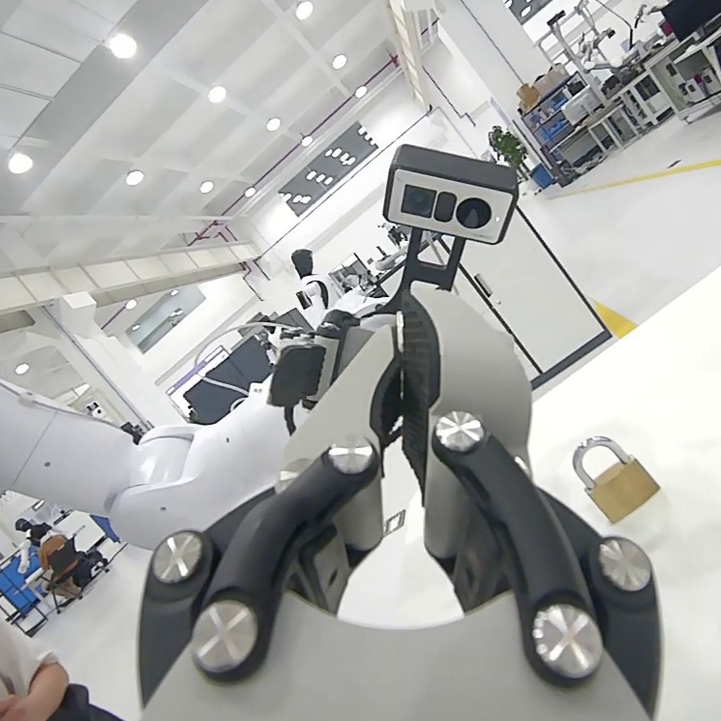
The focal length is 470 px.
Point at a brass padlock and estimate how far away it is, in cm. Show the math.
Location: (623, 485)
Edges: (588, 493), (632, 457)
Size in the image = sqrt((632 - 588)^2 + (493 - 457)^2) = 57 px
Real size ≈ 4.0 cm
Depth = focal length * real size / size in the image = 470 * 4.0 / 57 = 33.0 cm
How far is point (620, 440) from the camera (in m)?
0.40
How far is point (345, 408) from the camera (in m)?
0.10
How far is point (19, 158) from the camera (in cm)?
347.6
